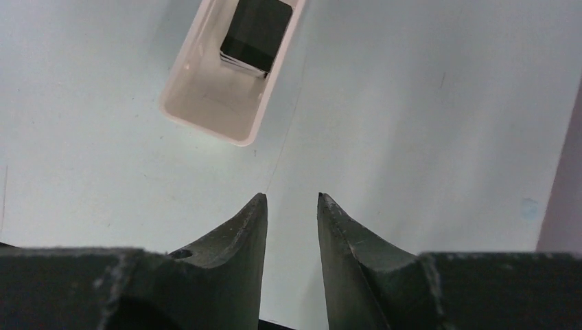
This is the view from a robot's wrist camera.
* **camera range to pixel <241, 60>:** 321 mm.
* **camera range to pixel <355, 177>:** 389 mm.
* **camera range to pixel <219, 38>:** 351 mm.
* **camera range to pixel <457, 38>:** 435 mm.
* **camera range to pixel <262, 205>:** 130 mm.
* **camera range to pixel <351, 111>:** 391 mm.
